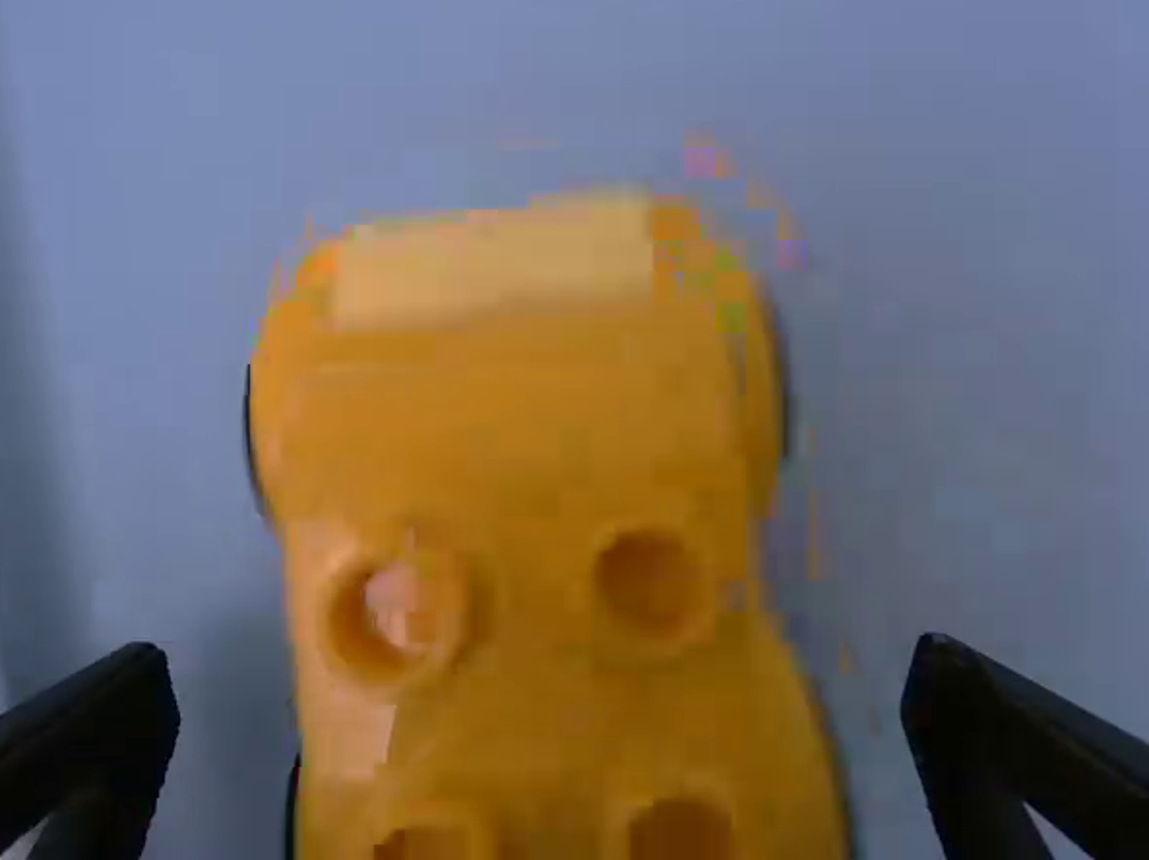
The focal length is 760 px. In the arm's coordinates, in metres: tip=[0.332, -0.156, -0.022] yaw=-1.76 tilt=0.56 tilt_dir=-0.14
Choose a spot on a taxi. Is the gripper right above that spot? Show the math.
Taxi: at (518, 510)
Spot straight below the gripper: (536, 682)
Gap right in the image ≈ 0.000 m
Gap up in the image ≈ 0.022 m
Image right, in the arm's axes = (cos(yaw), sin(yaw)) = (cos(-1.76), sin(-1.76)) = (-0.188, -0.982)
Image up, in the arm's axes = (-sin(yaw), cos(yaw)) = (0.982, -0.188)
Move = gap right × image right + gap up × image up = 0.000 × (-0.188, -0.982) + 0.022 × (0.982, -0.188) = (0.022, -0.004) m
Target = tip + move = (0.332, -0.156) + (0.022, -0.004) = (0.354, -0.160) m
Length of the move = √(0.022² + (-0.004)²) = 0.022 m
Lined up (within 0.02 m)? 0.022 ≥ 0.02, so no
